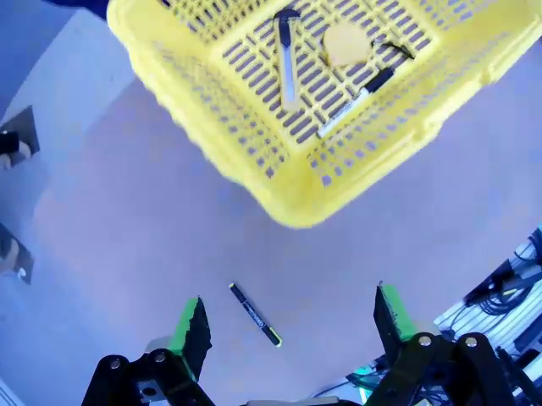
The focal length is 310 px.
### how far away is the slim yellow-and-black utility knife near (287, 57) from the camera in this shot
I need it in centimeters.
about 35.5 centimeters

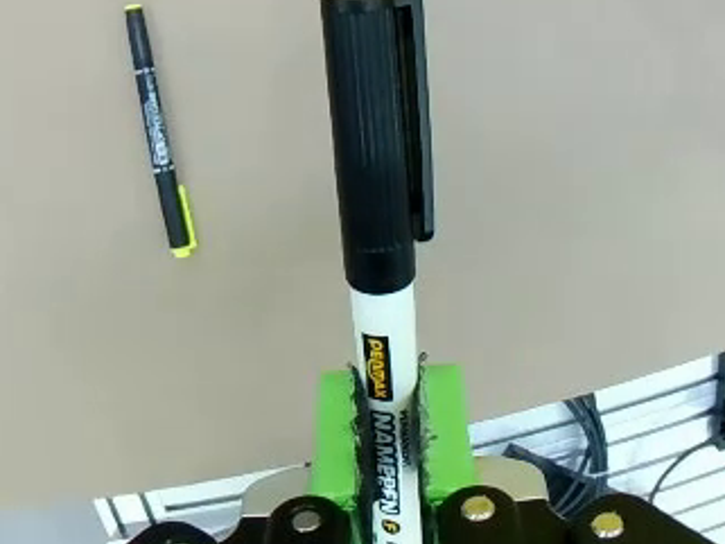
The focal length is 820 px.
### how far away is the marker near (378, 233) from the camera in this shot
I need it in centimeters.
about 12.5 centimeters

